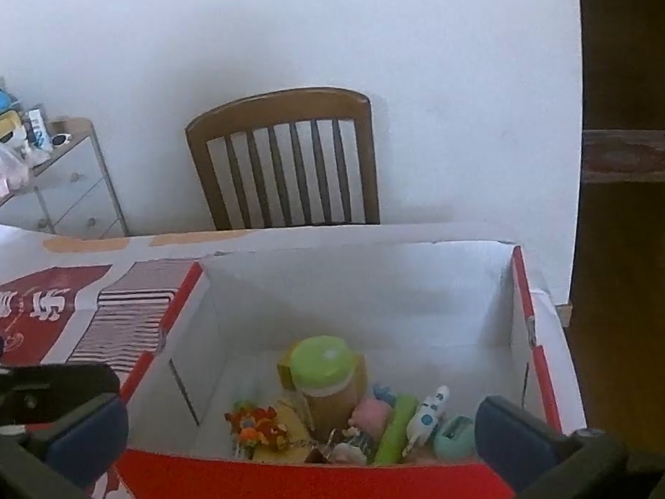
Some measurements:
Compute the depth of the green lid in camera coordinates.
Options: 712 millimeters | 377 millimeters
377 millimeters
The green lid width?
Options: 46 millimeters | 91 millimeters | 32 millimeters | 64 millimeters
46 millimeters
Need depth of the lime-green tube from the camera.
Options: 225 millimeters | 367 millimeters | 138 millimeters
367 millimeters
